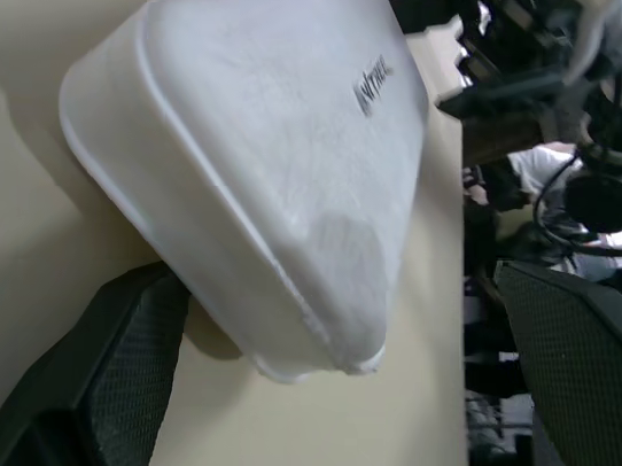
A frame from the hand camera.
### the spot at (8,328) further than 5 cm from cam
yep

